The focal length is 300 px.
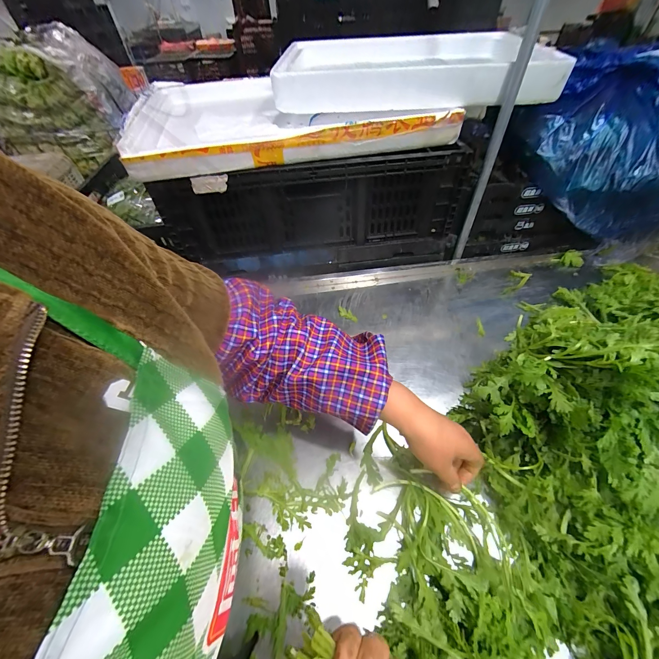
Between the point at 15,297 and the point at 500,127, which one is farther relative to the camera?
the point at 500,127

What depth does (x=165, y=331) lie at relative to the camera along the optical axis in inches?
9.03

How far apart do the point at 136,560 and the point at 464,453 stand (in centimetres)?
31.8

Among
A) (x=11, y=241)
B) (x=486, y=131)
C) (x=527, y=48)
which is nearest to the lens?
(x=11, y=241)

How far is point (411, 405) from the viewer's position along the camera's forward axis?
331mm

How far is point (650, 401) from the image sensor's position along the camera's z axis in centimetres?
30.5

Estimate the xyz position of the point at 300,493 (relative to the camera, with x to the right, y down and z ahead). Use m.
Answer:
(-0.040, 0.229, 0.412)

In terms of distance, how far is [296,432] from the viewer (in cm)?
47.7

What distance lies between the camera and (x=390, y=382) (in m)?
0.334

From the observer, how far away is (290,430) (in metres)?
0.477

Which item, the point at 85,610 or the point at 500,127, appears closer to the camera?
the point at 85,610

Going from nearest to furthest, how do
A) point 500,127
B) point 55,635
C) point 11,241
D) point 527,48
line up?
point 55,635 < point 11,241 < point 527,48 < point 500,127

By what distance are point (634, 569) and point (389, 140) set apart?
0.674 meters

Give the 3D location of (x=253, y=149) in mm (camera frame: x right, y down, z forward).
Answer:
(-130, -308, 505)

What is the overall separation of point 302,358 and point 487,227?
0.622 metres

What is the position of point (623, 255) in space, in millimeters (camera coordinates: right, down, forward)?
(711, -179, 714)

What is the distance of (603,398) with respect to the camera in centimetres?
32.9

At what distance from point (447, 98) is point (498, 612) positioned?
77.6 cm

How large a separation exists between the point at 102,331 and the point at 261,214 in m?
0.478

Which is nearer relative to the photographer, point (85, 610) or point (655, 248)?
point (85, 610)

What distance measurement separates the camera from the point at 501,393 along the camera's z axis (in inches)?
15.62

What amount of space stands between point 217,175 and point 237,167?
0.128ft

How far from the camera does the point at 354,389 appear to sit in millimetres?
329
